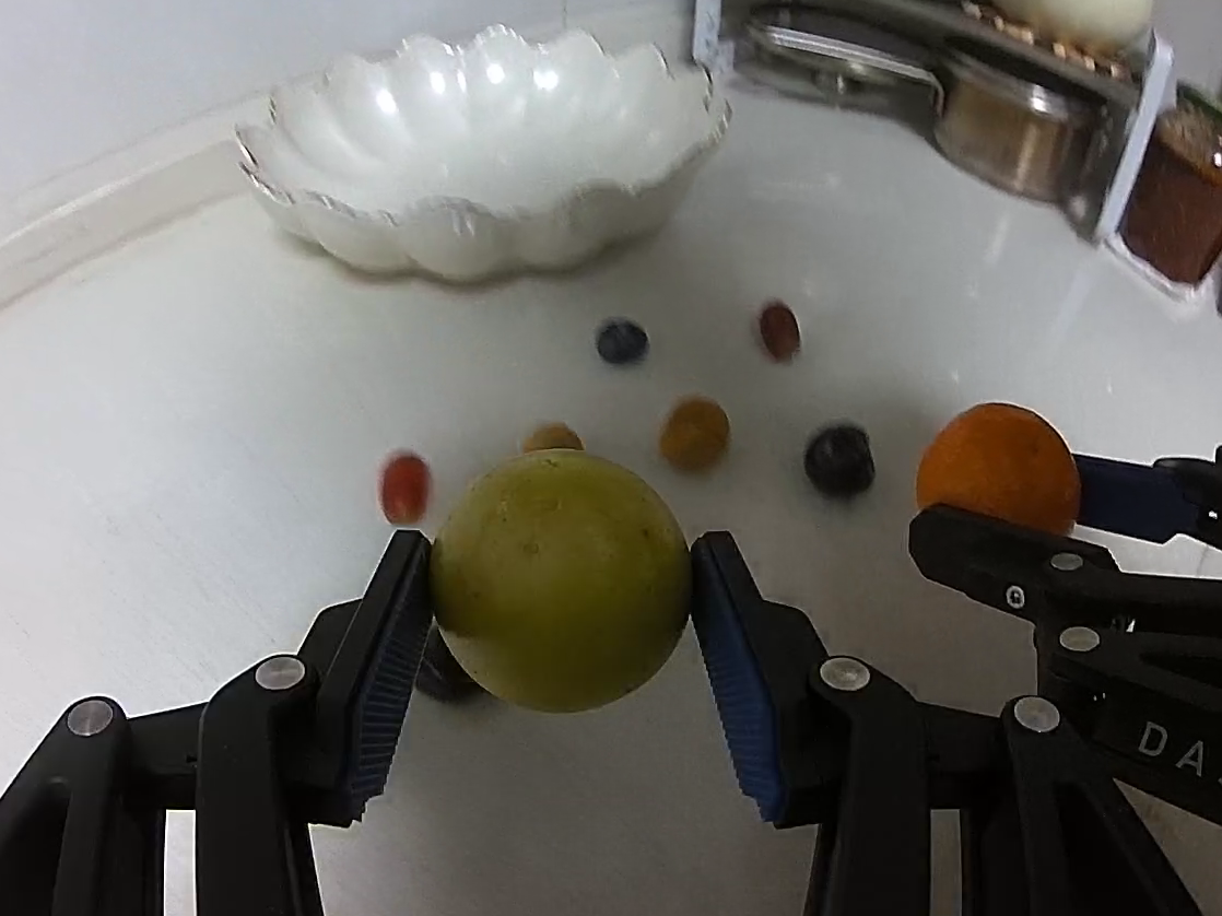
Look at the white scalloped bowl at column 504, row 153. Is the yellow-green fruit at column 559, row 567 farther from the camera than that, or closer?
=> Closer
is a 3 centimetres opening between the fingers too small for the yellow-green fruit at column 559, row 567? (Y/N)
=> Y
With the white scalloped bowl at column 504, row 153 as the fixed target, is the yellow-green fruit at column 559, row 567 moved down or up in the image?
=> Up
